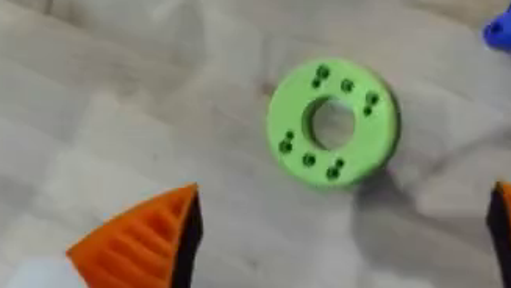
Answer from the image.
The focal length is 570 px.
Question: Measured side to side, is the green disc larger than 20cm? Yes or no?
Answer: No.

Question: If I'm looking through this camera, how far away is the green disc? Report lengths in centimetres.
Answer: 38.6cm.

